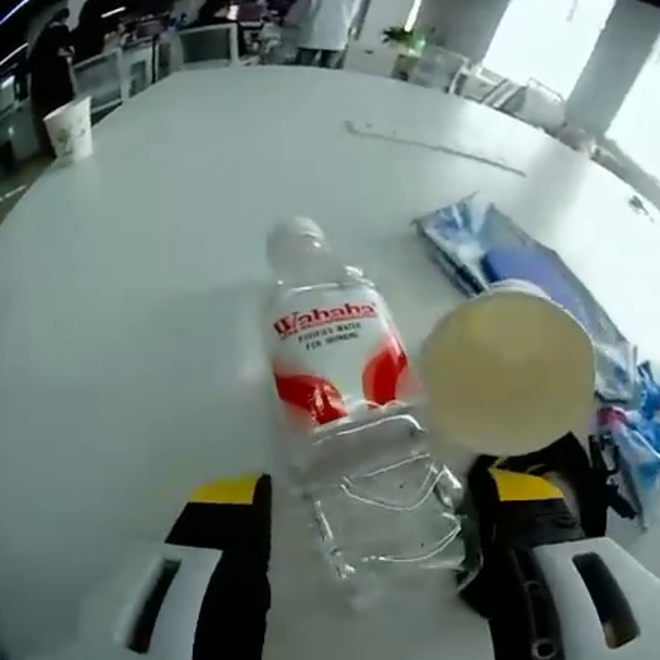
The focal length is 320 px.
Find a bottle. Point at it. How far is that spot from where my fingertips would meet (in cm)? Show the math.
Where the fingertips would meet: pixel (360, 464), depth ≈ 12.4 cm
Bottle: pixel (390, 523), depth ≈ 12.4 cm
Ahead = object depth - fingertip depth = 12.4 - 12.4 = 0.0 cm
Right of the fingertips ≈ 1.3 cm
Down from the fingertips ≈ 2.9 cm
Total distance = √(ahead² + right² + down²) = √(0.0² + 1.3² + 2.9²) = 3.2 cm
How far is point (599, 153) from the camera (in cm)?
142.1
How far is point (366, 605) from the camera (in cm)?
10.1
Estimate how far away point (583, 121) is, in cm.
173.3
